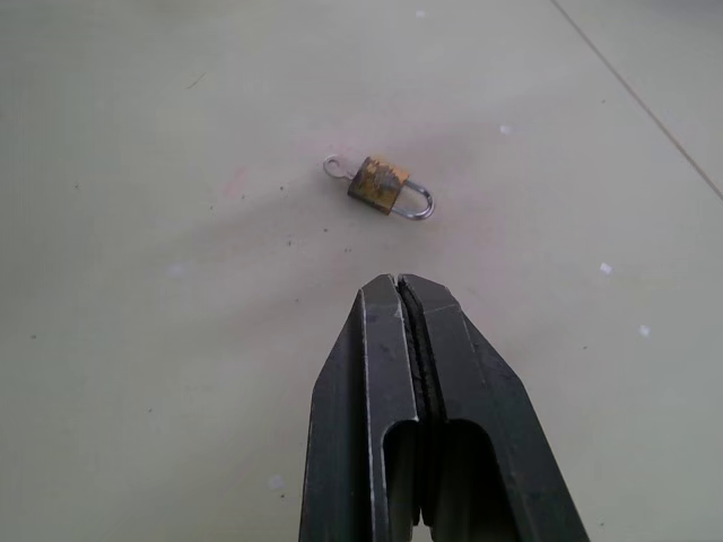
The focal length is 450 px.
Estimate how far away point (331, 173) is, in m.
0.223
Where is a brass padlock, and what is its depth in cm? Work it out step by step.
Location: (377, 183)
Edges: (327, 158), (432, 210)
Apparent size = √((432 - 327)² + (210 - 158)²) = 117 px
Real size ≈ 5.9 cm
Distance = focal length × real size / apparent size = 450 × 5.9 / 117 = 22.7 cm
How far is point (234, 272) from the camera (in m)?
0.195
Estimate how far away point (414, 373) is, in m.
0.066
